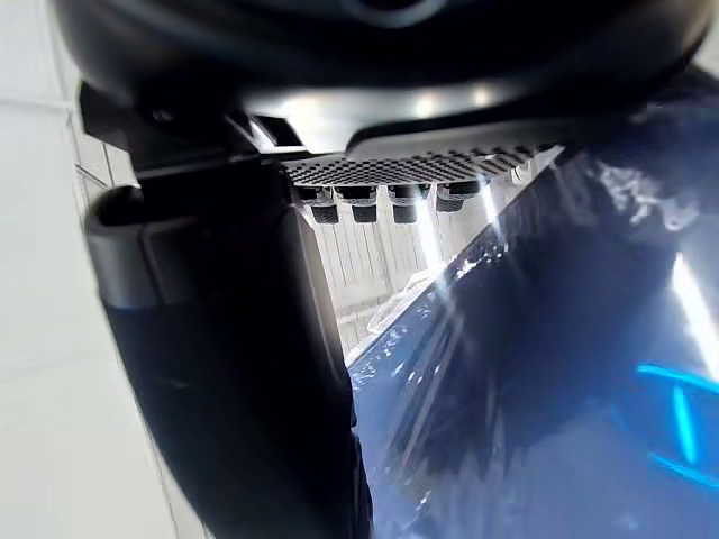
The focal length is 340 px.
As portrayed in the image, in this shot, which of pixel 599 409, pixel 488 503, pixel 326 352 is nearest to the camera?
pixel 326 352

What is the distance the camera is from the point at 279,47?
44 millimetres

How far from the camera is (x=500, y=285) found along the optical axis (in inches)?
4.17

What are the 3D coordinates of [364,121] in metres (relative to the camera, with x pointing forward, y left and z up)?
(0.055, 0.000, 0.025)

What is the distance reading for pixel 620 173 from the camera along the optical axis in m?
0.078

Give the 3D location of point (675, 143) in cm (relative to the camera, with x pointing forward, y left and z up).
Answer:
(7.4, -6.8, 2.9)

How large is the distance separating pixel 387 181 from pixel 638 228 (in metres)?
0.071

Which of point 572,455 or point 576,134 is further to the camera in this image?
point 572,455

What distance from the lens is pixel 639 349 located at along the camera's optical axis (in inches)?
3.84

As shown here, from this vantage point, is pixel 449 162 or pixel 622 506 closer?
pixel 449 162

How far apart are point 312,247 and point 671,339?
0.323 feet

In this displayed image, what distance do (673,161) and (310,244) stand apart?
81 mm

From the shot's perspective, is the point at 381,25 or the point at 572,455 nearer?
the point at 381,25

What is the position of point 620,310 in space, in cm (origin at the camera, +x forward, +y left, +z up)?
(10.1, -7.6, -1.1)

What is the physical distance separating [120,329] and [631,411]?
0.426ft

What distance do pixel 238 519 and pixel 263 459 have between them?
0.054ft

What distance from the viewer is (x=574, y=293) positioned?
0.360 feet

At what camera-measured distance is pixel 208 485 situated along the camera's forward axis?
0.063 metres

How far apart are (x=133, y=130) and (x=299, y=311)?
0.038 metres

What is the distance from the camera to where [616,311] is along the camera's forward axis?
10.2cm

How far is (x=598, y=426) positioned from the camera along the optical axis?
0.349ft

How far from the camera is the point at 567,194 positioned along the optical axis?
0.082 metres

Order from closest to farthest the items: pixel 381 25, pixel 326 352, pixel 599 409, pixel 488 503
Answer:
pixel 381 25 → pixel 326 352 → pixel 599 409 → pixel 488 503
